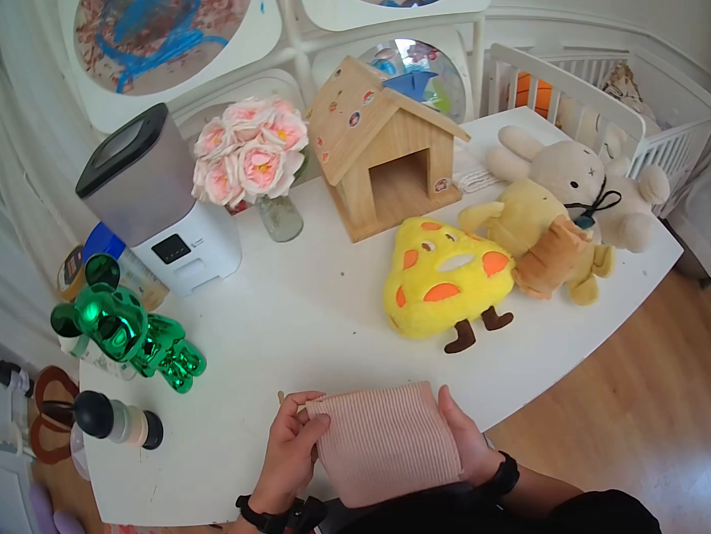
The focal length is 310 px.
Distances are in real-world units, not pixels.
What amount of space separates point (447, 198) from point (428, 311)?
275 mm

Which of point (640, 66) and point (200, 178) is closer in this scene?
point (200, 178)

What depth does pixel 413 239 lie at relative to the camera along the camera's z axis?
0.433m

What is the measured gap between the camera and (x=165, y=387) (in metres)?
0.462

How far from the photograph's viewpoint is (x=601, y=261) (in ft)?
1.221

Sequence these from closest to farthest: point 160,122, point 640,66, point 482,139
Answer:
point 160,122
point 482,139
point 640,66

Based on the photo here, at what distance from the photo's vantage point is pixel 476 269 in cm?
38.0

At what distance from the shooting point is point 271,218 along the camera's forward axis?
551 millimetres

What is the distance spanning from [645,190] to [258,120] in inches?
25.16

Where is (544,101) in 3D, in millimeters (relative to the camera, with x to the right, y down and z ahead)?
(558, -491, 706)

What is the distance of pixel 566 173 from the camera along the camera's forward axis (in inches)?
16.84

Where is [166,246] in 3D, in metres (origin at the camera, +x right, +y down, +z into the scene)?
(-0.326, -0.029, 0.462)

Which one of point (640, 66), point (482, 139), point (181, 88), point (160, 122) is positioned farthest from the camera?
point (640, 66)

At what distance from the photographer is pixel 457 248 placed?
40.4cm

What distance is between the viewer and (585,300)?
383mm

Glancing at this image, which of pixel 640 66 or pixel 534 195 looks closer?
pixel 534 195

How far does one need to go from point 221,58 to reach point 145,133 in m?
0.239

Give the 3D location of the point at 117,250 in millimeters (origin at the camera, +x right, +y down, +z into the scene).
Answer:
(-431, -21, 438)

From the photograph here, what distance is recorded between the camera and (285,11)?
450 millimetres

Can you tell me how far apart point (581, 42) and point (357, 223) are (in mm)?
1366

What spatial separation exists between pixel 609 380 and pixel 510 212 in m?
1.031

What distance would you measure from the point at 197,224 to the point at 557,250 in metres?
0.558
